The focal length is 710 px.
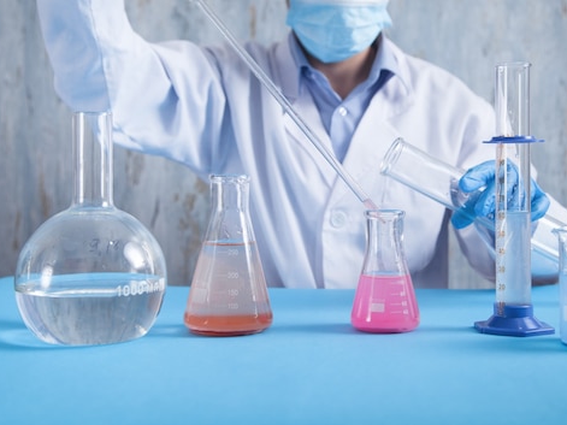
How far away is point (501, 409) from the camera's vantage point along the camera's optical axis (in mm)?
577

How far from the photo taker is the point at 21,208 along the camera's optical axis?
7.49 feet

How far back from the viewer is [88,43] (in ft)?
4.07

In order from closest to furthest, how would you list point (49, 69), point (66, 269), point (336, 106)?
point (66, 269)
point (336, 106)
point (49, 69)

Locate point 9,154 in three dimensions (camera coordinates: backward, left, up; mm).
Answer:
(-2261, 862, 182)

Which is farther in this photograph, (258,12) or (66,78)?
(258,12)

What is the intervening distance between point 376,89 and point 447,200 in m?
0.65

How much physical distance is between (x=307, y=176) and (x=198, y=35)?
0.87m

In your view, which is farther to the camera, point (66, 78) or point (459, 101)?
point (459, 101)

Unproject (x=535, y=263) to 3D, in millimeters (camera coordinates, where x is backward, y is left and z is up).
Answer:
(-1242, -445, -89)

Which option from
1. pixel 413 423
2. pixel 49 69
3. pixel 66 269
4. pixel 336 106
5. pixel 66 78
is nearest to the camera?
pixel 413 423

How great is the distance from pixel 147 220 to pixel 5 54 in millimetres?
672

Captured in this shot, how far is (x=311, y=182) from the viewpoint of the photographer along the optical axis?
5.16ft

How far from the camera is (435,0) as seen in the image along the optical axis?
7.29 ft

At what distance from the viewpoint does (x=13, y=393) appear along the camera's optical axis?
64 cm

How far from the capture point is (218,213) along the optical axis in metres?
0.88

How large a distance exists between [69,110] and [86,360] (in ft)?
5.40

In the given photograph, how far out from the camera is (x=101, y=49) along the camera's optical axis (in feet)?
4.09

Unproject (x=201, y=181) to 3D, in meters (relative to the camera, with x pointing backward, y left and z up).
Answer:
(-2.28, 0.26, 0.10)

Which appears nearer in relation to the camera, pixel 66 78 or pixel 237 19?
pixel 66 78

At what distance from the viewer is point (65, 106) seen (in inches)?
88.3

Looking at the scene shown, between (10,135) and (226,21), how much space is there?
77cm

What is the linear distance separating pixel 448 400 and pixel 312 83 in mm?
1157
